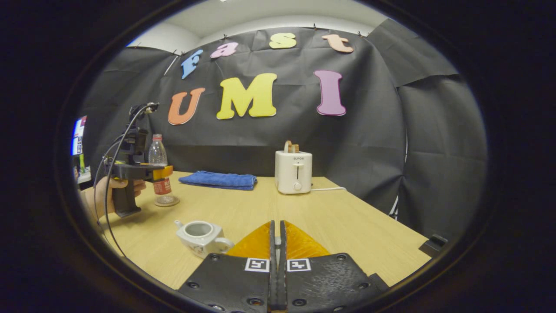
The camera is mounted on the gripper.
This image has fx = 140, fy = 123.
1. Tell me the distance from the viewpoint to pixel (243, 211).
37.3 centimeters
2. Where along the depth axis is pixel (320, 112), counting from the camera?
66.9 centimeters
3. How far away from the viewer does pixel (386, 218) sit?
27.7 centimeters
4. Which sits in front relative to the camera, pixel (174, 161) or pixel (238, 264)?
pixel (238, 264)
